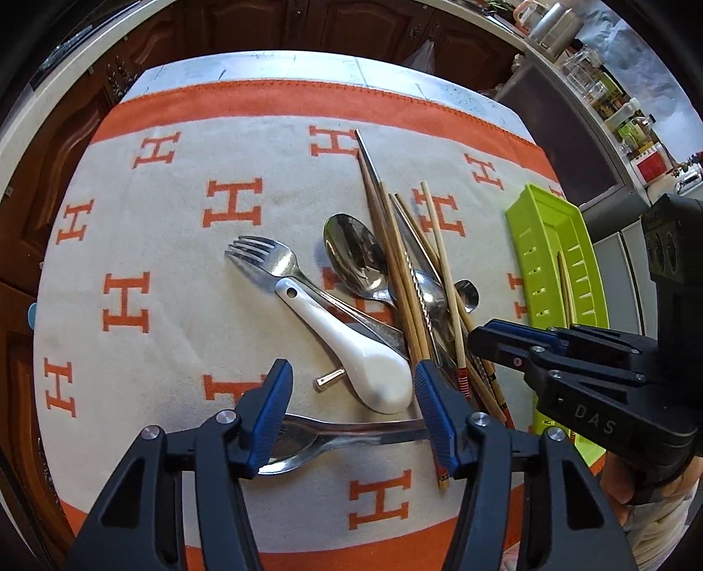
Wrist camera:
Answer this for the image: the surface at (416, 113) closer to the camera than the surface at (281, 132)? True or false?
false

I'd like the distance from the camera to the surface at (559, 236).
26.5 centimetres

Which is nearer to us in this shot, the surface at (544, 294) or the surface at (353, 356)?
the surface at (353, 356)

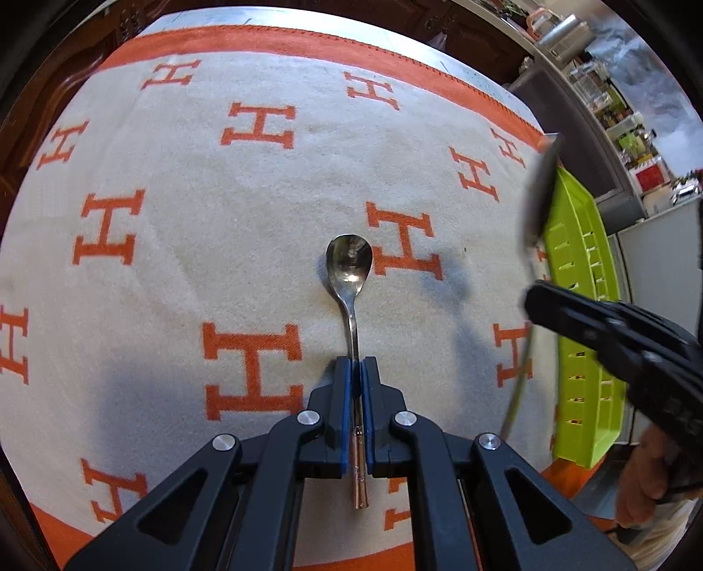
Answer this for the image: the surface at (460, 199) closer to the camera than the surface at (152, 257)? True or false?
false

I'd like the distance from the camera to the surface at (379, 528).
11.3 centimetres

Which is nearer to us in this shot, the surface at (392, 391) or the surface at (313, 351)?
the surface at (392, 391)

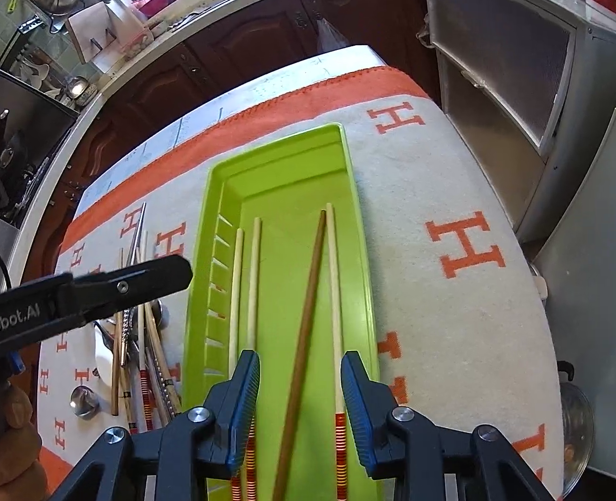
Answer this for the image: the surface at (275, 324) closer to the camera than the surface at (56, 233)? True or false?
true

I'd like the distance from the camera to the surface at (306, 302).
19.2 centimetres

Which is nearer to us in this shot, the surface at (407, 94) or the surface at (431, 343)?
the surface at (431, 343)

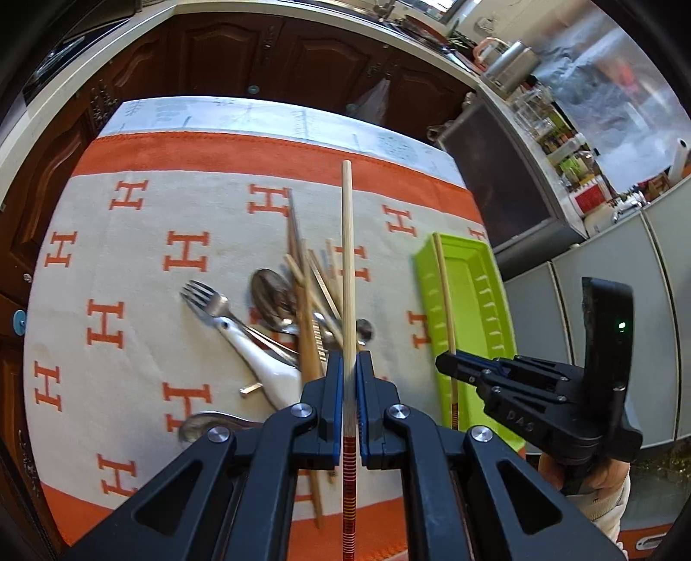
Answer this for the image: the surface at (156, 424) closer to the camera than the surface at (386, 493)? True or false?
true

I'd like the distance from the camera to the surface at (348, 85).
71.1 centimetres

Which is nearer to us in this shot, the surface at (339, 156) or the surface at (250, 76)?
the surface at (339, 156)

